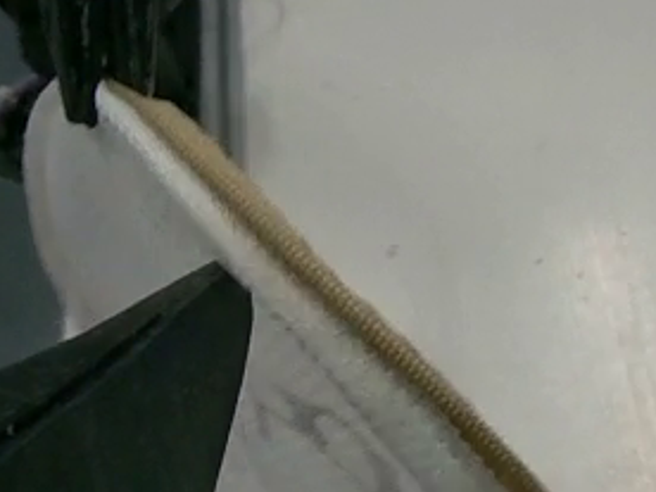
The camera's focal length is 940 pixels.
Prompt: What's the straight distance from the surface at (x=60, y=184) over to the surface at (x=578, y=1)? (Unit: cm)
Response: 48.6

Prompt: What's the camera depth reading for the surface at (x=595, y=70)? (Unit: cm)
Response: 57.0

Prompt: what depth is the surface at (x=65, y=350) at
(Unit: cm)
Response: 11.2

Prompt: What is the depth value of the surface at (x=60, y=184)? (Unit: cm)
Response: 19.2

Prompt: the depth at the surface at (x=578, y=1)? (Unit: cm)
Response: 59.9

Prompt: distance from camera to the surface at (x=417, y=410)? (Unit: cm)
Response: 14.1

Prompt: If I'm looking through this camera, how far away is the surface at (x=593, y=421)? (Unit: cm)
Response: 46.9

